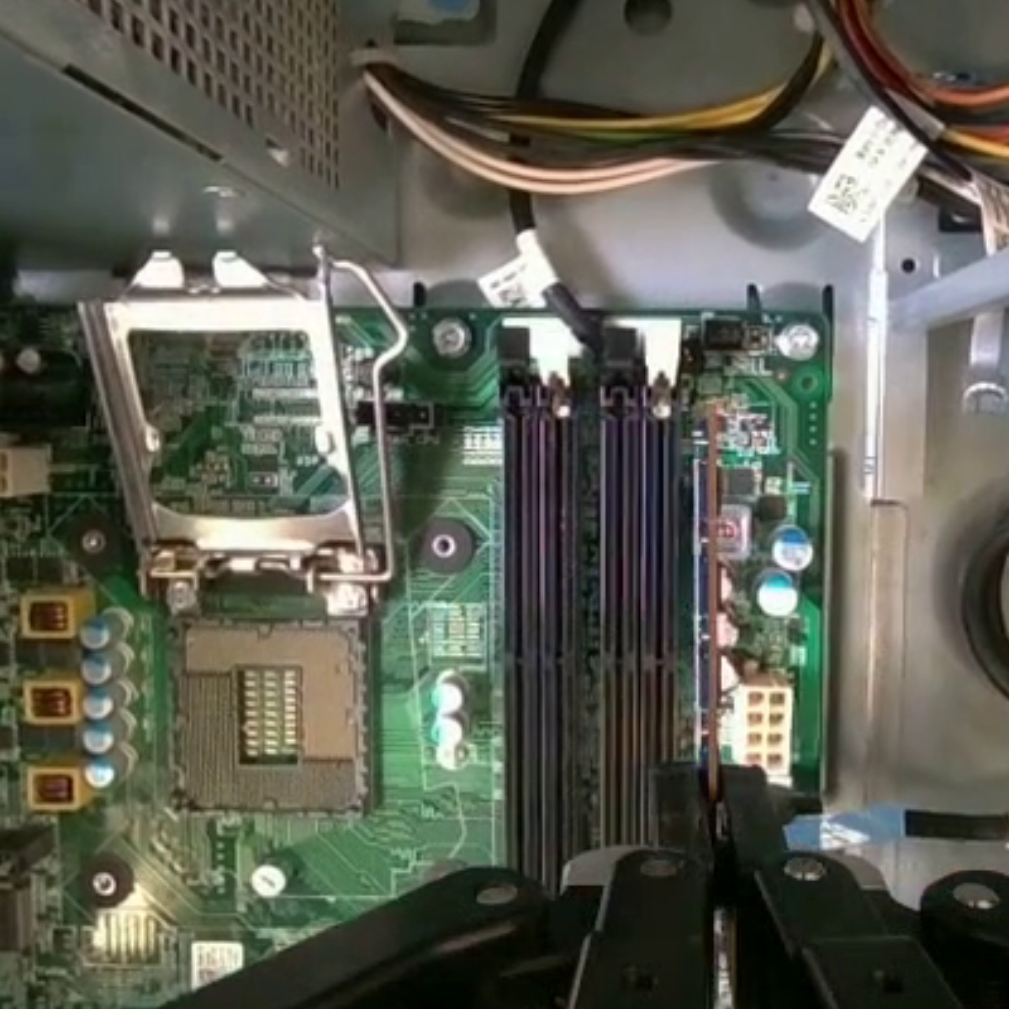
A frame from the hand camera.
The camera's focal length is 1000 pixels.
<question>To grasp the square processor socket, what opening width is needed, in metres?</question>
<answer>0.040 meters</answer>
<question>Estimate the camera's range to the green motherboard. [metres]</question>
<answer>0.213 meters</answer>
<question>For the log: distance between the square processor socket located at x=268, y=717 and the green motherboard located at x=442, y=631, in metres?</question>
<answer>0.042 meters</answer>
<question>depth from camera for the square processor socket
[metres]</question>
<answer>0.213 meters</answer>
